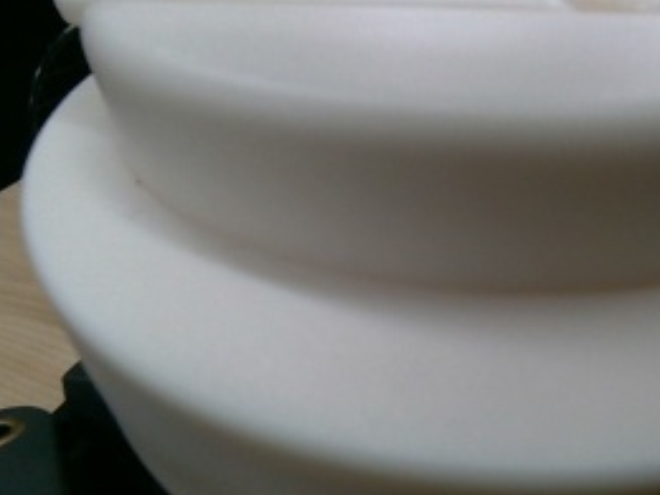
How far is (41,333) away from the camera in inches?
14.97

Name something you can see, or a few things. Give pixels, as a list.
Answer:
- lid (478, 275)

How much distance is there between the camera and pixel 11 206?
1.749ft

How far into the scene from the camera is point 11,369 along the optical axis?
0.360 m

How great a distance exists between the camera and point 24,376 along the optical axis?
352 millimetres

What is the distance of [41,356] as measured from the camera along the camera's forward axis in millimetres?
364

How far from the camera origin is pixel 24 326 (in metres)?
0.390
